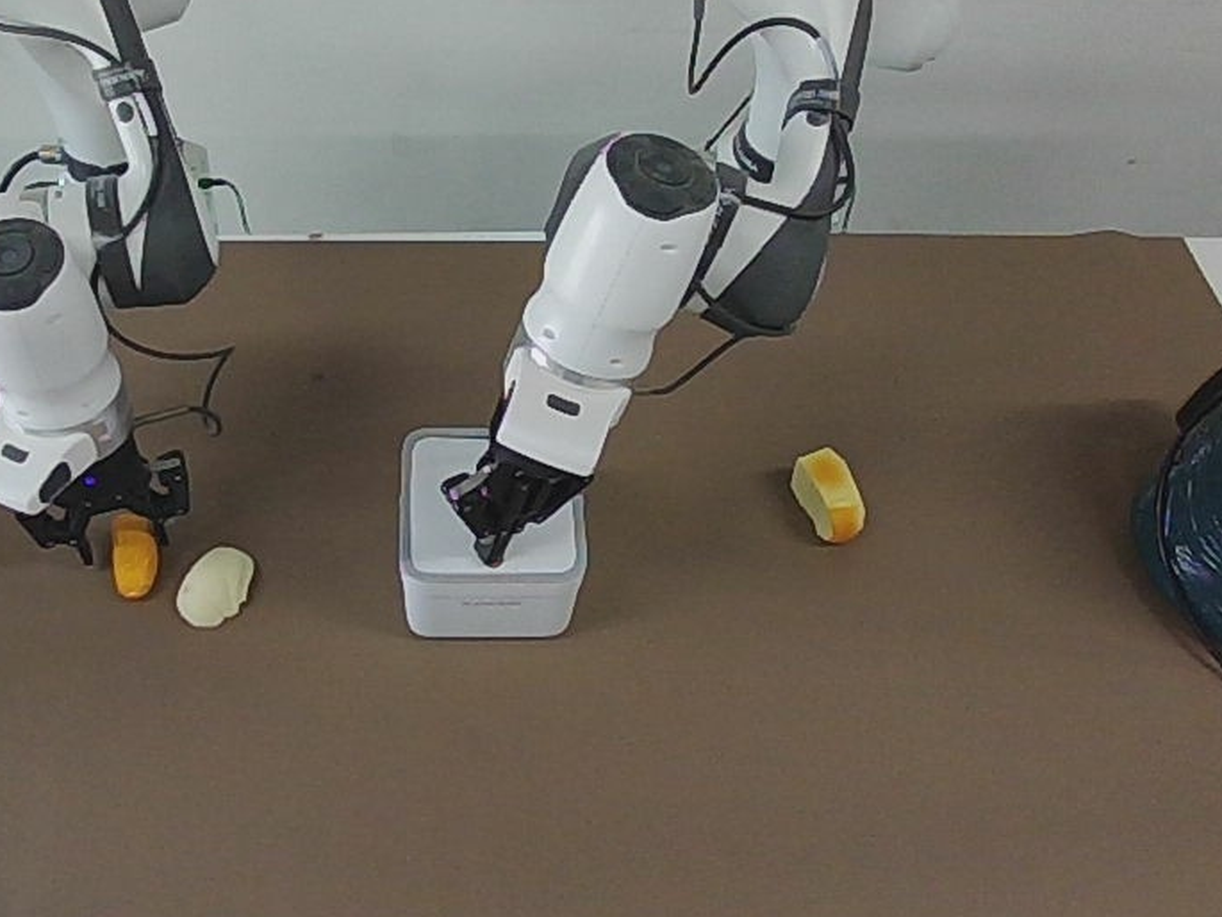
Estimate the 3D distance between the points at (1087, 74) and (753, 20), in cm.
141.8
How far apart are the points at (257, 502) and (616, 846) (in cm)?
44.6
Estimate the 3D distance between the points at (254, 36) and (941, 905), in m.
1.52
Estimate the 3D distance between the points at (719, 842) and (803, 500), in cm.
33.7
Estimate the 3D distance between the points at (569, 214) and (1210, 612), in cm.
71.2
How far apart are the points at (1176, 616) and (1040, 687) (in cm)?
15.5
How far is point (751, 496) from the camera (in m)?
1.05
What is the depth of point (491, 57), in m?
1.79
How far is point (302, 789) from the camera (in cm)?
87.3
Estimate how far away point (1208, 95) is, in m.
1.90
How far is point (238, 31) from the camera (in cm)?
172.4
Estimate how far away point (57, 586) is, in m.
0.97
